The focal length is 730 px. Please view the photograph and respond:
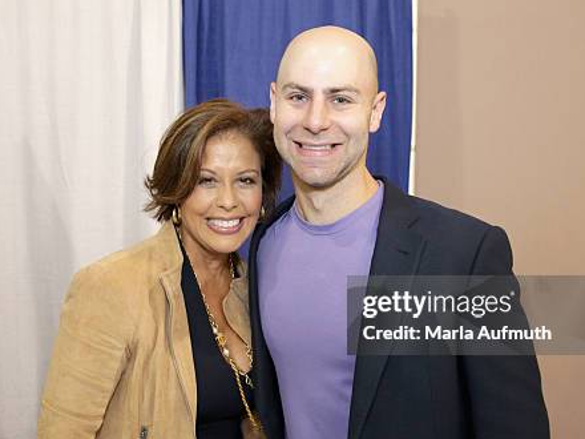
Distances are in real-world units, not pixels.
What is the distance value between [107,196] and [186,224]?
1.10 metres

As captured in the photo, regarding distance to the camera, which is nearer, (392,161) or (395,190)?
(395,190)

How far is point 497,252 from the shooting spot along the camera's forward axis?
4.86 ft

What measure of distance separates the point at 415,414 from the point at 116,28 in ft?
6.28

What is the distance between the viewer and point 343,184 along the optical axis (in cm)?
166

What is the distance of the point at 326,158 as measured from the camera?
5.24ft

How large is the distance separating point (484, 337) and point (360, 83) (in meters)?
0.60

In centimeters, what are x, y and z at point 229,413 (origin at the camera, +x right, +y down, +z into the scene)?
(-15, 45, 170)

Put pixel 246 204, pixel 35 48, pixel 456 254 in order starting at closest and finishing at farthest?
pixel 456 254, pixel 246 204, pixel 35 48

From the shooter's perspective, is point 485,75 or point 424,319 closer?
point 424,319

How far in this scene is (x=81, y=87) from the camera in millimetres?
2748

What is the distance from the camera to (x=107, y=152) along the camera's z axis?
2776 millimetres

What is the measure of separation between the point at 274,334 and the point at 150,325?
0.92 ft

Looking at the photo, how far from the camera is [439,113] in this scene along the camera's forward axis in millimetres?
2860

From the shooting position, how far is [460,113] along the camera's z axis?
2.86 metres

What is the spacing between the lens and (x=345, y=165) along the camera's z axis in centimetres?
161

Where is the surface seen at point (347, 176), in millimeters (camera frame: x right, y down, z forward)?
(125, -98, 1654)

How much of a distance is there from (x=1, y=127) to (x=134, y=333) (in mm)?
1500

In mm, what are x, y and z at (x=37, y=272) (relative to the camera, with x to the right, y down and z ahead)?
(-977, 201, 2773)

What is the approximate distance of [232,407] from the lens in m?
1.70

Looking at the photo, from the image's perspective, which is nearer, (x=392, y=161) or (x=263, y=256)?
(x=263, y=256)

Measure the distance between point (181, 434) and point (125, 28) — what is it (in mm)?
1704

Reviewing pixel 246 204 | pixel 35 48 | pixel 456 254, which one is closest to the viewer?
pixel 456 254
